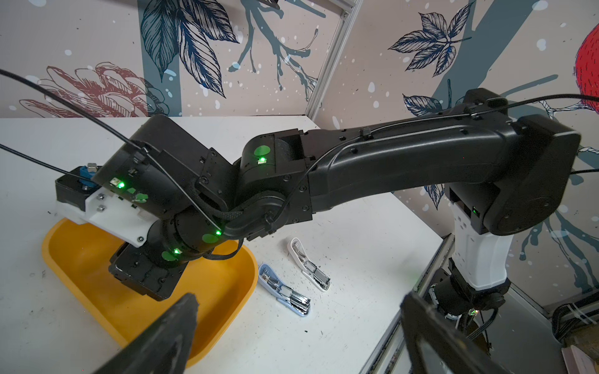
Compared with the fingertips, the yellow tray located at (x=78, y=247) sits off to the side by 30.2 cm to the left.
Looking down the gripper's axis, the fingertips are behind the yellow tray by 16.5 cm.
